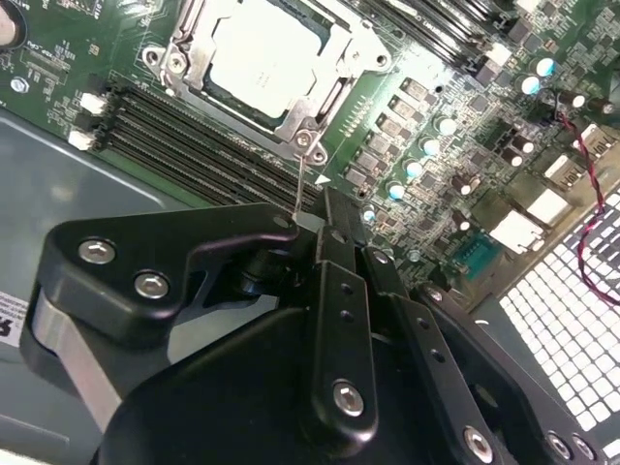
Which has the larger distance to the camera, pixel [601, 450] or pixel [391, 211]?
Pixel [391, 211], by depth.
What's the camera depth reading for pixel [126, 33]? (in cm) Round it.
The camera is 18cm from pixel [126, 33].
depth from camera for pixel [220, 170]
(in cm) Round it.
It's about 21cm away.
